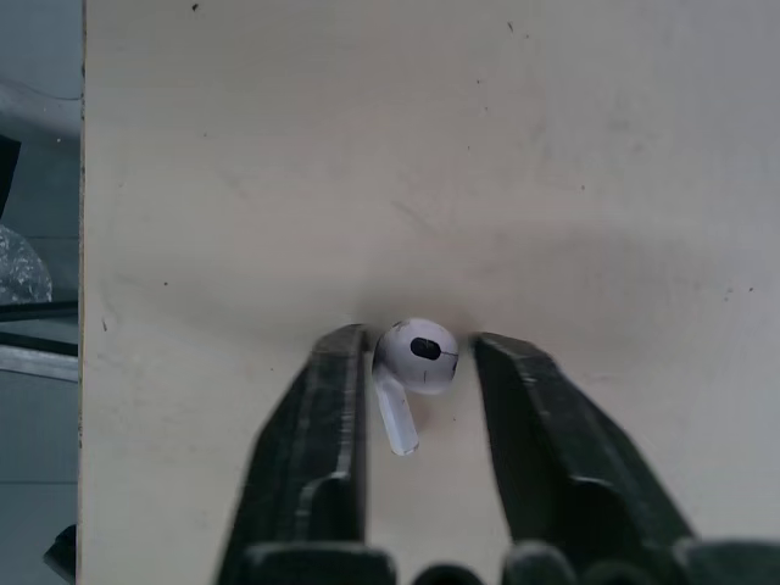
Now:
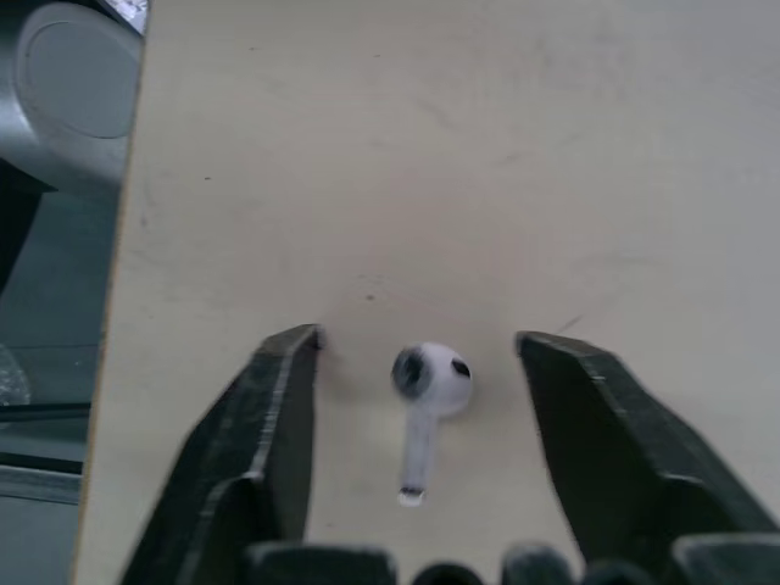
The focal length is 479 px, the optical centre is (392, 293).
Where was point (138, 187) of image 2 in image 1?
[93, 295]
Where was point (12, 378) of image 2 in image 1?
[34, 266]
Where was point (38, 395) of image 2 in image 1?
[56, 282]
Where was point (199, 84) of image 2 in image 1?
[146, 187]
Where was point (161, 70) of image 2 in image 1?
[103, 169]
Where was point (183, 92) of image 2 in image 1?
[130, 195]
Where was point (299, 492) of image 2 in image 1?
on the gripper
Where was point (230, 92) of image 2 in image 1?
[181, 196]
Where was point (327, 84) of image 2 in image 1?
[287, 190]
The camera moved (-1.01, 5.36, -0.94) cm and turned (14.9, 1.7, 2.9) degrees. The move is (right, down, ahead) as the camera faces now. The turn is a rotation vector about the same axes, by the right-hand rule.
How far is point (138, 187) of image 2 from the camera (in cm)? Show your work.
In image 1: (93, 295)
Lens distortion: small
Corrected for the turn = (93, 295) rotated by (-14.9, -1.7, -2.9) degrees = (64, 441)
Parallax in y = 441 − 187 = 254 px
Pixels from centre = 441 − 293 = 148 px
Depth = (focal length × move down − pixels from centre × move ahead) ÷ parallax = (479 × 5.36 − 148 × (-0.94)) ÷ 254 = (2567.44 − (-139.12)) ÷ 254 = 2706.56 ÷ 254 = 10.7 cm
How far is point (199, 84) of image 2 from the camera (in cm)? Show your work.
In image 1: (146, 187)
Lens distortion: small
Corrected for the turn = (146, 187) rotated by (-14.9, -1.7, -2.9) degrees = (131, 325)
Parallax in y = 325 − 84 = 241 px
Pixels from centre = 325 − 293 = 32 px
Depth = (focal length × move down − pixels from centre × move ahead) ÷ parallax = (479 × 5.36 − 32 × (-0.94)) ÷ 241 = (2567.44 − (-30.08)) ÷ 241 = 2597.52 ÷ 241 = 10.8 cm
